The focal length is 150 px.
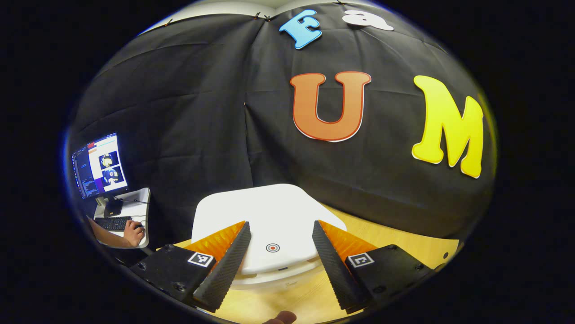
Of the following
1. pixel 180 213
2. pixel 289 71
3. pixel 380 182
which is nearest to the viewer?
pixel 380 182

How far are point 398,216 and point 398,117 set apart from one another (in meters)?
0.378

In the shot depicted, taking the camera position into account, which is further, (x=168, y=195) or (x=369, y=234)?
(x=168, y=195)

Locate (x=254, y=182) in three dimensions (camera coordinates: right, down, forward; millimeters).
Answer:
(-180, 99, 782)

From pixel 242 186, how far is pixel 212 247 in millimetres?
702

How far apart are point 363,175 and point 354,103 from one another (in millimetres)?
270

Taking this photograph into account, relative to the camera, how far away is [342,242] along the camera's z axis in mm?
99

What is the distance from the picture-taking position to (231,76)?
560 millimetres

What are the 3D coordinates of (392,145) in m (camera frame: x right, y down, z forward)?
(0.321, -0.073, 0.345)

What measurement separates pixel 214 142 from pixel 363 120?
0.642 metres

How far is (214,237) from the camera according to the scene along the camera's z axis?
0.104 metres

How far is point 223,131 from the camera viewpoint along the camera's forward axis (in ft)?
2.096

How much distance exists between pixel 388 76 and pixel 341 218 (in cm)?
60.7

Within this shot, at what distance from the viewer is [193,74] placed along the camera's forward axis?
0.452 meters

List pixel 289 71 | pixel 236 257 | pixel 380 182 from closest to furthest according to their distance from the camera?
pixel 236 257 → pixel 380 182 → pixel 289 71

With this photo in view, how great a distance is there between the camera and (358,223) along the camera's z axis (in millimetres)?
455

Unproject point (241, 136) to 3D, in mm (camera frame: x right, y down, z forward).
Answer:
(-230, -171, 689)

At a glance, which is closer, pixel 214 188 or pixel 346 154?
pixel 346 154

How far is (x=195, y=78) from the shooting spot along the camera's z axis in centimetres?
47.0

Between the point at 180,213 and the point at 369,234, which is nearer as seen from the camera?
the point at 369,234

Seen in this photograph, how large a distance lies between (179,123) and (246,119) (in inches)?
13.60

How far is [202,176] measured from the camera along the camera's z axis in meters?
0.642

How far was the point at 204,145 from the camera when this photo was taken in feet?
1.998
